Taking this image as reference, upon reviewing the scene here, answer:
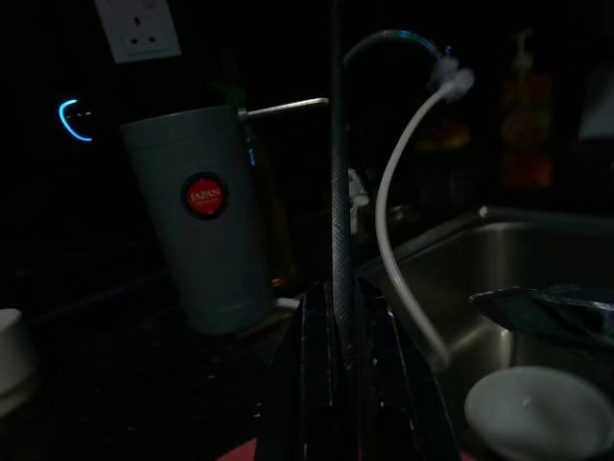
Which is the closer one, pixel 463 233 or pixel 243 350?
pixel 243 350

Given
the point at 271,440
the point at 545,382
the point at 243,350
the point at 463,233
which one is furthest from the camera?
the point at 463,233

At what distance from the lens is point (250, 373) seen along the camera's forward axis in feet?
1.150

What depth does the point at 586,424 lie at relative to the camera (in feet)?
1.405

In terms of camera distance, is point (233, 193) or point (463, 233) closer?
point (233, 193)

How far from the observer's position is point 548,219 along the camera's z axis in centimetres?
58.2

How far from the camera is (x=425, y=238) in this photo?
0.588m

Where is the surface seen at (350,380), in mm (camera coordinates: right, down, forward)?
(8, 30, 78)

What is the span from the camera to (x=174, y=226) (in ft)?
1.253

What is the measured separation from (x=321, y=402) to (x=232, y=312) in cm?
37.5

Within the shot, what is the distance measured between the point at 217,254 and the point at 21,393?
8.82 inches

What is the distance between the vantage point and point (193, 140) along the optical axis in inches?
14.45

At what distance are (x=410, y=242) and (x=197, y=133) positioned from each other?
1.169 feet

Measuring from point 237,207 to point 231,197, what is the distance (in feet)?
0.047

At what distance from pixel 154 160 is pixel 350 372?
33.0cm

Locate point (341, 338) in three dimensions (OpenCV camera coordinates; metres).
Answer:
(0.007, 0.023, 0.084)

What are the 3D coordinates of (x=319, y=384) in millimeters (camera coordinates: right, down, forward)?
(2, 28, 69)

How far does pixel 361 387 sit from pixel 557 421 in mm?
494

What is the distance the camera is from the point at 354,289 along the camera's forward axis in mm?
95

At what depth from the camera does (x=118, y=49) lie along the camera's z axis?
440 millimetres

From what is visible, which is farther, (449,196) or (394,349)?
(449,196)

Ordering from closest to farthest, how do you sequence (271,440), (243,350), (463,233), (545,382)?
(271,440) < (243,350) < (545,382) < (463,233)

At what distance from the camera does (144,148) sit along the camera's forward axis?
1.160 ft
